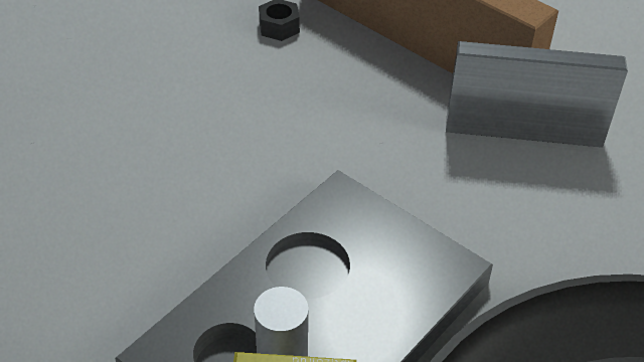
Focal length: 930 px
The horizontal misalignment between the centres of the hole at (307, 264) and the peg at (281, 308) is 60 millimeters.
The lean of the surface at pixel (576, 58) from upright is 89 deg.
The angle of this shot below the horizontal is 46 deg.
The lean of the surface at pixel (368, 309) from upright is 90 deg.
